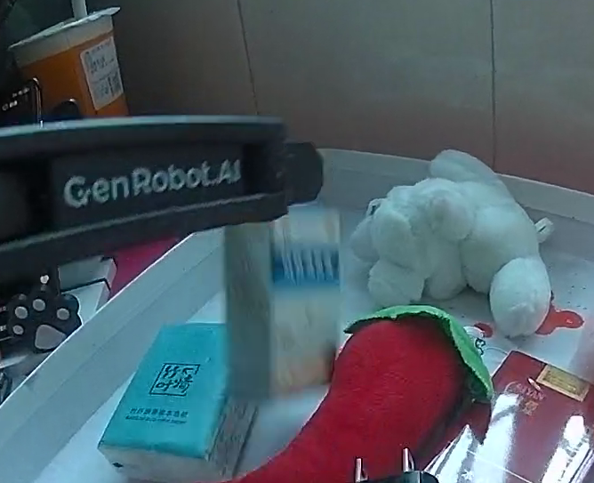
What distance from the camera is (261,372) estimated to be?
0.185m

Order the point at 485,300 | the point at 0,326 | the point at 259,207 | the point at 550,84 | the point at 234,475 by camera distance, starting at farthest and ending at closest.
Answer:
1. the point at 550,84
2. the point at 0,326
3. the point at 485,300
4. the point at 234,475
5. the point at 259,207

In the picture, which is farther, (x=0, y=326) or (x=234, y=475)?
(x=0, y=326)

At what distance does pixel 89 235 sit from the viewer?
70 millimetres

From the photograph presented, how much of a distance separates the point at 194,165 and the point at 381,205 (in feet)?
0.635

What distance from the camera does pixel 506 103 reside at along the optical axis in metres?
0.349

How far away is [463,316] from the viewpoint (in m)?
0.263

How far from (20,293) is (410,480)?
0.264 meters

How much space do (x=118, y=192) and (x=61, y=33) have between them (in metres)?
0.358

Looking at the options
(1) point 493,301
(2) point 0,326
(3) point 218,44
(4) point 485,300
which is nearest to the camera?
(1) point 493,301

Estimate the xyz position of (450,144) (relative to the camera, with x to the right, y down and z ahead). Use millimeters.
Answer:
(108, -74, 387)

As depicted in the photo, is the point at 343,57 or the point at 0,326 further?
the point at 343,57

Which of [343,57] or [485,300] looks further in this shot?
[343,57]

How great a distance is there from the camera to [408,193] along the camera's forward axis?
26.0 cm

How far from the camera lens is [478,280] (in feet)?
0.858

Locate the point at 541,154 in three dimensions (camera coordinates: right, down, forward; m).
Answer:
(0.163, -0.068, 0.351)

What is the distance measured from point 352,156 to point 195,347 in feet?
0.602

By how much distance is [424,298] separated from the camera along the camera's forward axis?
272 millimetres

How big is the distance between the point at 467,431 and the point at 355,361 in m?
0.047

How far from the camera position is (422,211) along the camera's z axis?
0.827 ft

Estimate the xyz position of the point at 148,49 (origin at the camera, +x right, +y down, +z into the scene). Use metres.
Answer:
(-0.142, -0.187, 0.488)

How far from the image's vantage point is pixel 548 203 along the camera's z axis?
29.6cm

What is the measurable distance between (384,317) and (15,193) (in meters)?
0.162
